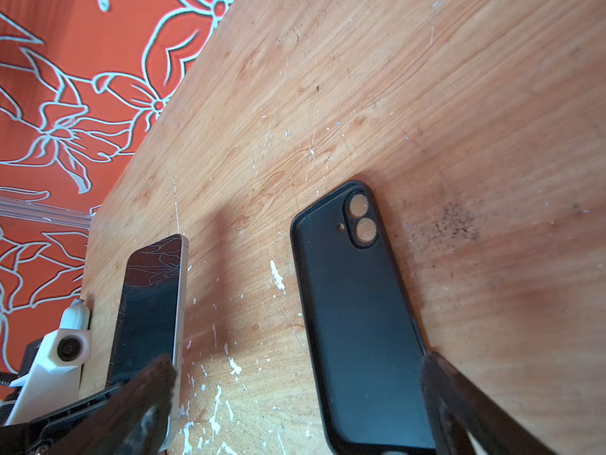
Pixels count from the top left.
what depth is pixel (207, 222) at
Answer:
31.5 centimetres
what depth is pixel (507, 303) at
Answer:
12.0 centimetres
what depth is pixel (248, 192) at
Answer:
27.0 centimetres
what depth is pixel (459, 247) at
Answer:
13.6 centimetres
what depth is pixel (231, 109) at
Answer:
32.7 centimetres
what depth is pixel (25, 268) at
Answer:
67.4 centimetres
